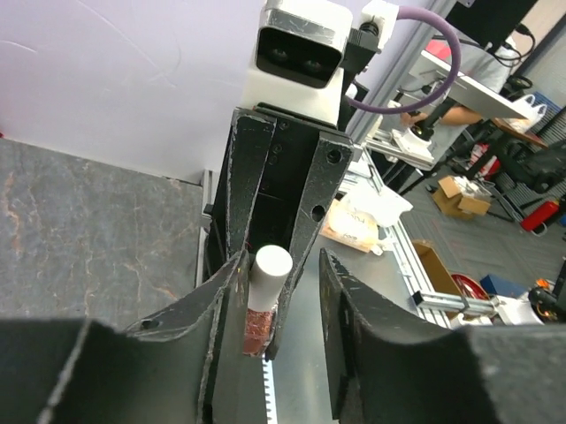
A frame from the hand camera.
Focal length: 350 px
> what's the real distance the spot at pixel (544, 88) to the spot at pixel (472, 161)
Use a full sentence.
Going straight from the spot at pixel (544, 88) to the spot at pixel (472, 161) covers 41.4 in.
> Say how far the spot at pixel (22, 246) is from the spot at pixel (180, 57). Use a full sentence.
The actual distance between the spot at pixel (22, 246) and the spot at pixel (180, 57) is close to 16.2 in.
> Give me the depth of the spot at pixel (180, 57). Use a full sentence.
From the viewpoint of this photo, the spot at pixel (180, 57) is 25.1 in away.
